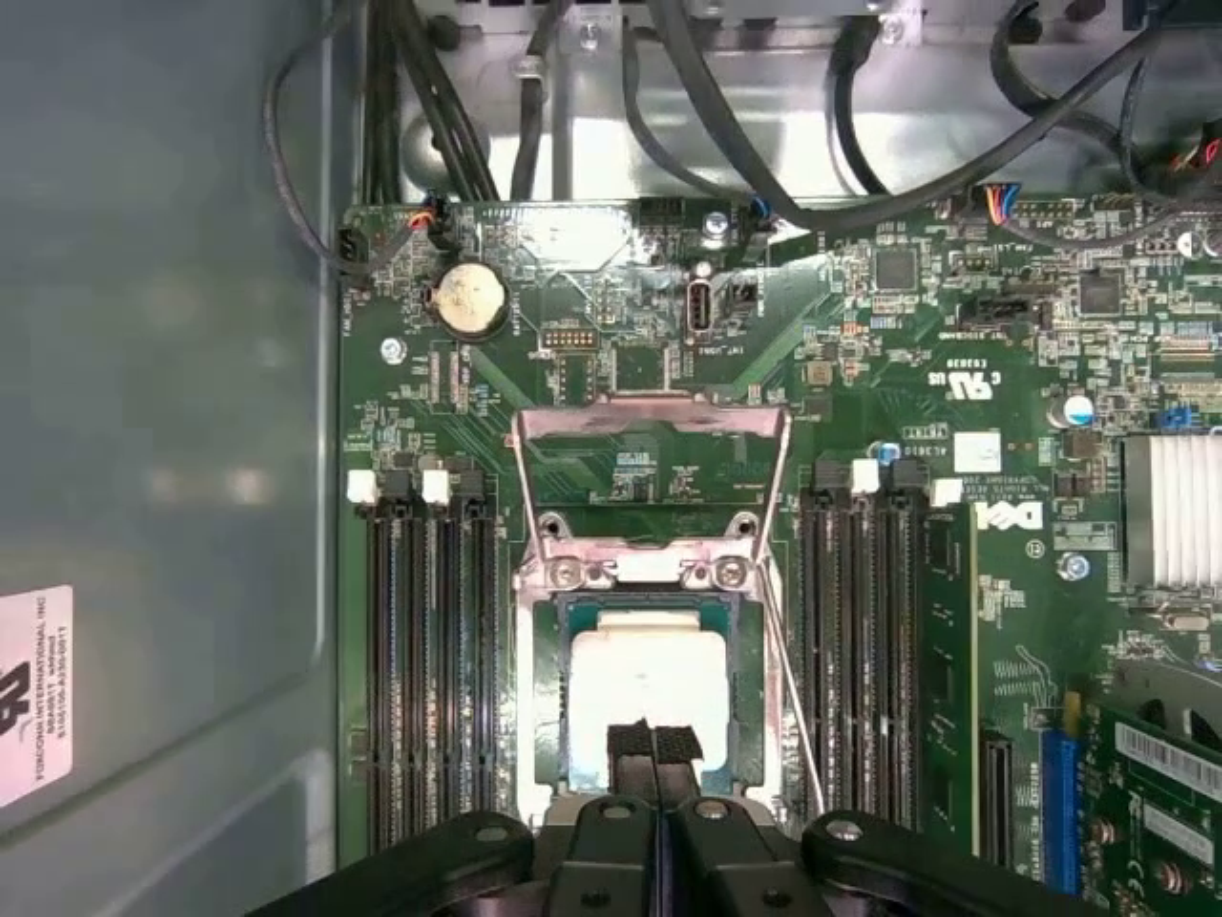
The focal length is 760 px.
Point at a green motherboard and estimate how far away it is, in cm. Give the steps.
Pixel: (957, 363)
Opposite edges: (338, 538), (1208, 557)
Size in pixels = √((1208 - 338)² + (557 - 538)²) = 870 px
True size ≈ 24.4 cm
Depth = focal length · true size / size in pixels = 760 · 24.4 / 870 = 21.3 cm
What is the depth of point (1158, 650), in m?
0.212
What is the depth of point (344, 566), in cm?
22.0
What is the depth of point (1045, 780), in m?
0.211
